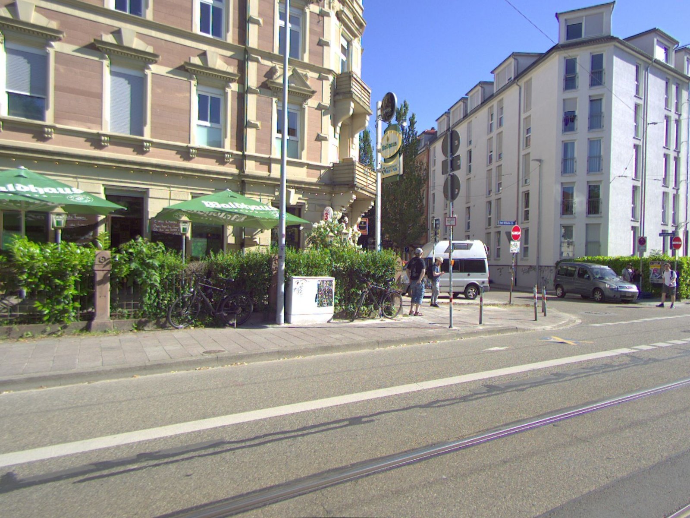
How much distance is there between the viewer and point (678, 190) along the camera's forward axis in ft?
108

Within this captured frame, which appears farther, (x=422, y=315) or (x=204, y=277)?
(x=422, y=315)

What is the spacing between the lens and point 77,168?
41.8 feet

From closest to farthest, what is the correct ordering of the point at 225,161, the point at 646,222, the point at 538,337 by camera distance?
the point at 538,337, the point at 225,161, the point at 646,222

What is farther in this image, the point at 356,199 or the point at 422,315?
the point at 356,199

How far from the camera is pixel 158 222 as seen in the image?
1385 cm

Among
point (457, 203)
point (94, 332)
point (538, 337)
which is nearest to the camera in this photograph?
point (94, 332)

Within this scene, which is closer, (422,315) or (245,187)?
(422,315)

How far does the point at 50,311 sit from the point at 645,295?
2366 centimetres

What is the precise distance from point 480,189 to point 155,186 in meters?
31.4

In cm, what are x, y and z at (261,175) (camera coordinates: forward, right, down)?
(1537, -300, -290)

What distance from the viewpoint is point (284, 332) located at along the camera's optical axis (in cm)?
825

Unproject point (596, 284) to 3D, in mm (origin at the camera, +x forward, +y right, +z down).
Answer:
(20034, 11791, 1160)

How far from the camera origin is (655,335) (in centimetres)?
922

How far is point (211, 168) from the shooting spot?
14.5 meters

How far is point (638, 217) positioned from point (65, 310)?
34054 mm

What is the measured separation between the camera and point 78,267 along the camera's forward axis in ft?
26.2

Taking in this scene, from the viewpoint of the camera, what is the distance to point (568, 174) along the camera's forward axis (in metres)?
28.5

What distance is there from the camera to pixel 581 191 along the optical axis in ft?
92.4

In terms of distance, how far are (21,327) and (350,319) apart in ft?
21.0

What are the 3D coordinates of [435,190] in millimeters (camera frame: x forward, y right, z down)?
(49780, 10535, -7653)

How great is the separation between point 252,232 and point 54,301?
324 inches

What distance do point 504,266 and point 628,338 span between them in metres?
27.0
